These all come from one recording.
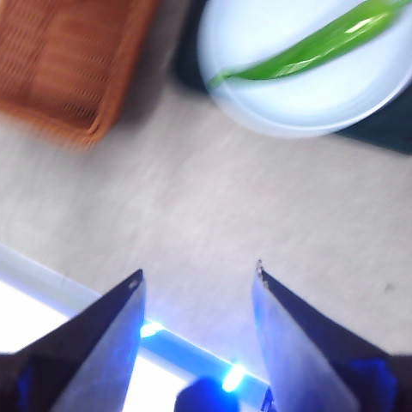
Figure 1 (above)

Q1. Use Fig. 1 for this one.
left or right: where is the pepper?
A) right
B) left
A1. A

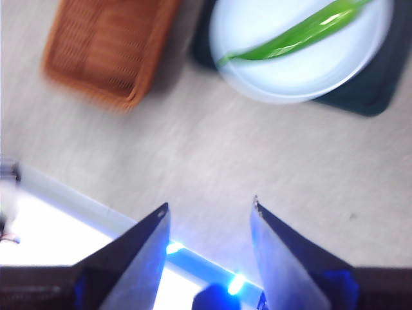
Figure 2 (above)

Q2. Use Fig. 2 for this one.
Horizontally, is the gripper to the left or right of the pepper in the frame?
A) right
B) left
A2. B

